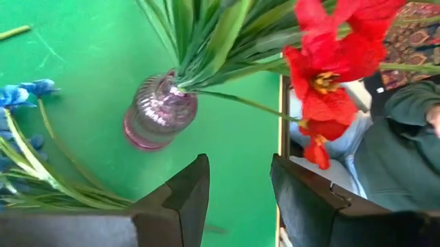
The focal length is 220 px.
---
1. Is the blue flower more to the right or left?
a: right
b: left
b
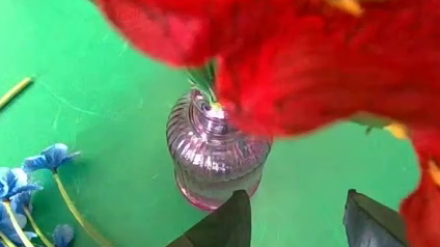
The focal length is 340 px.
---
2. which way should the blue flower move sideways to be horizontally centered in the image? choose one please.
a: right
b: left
a
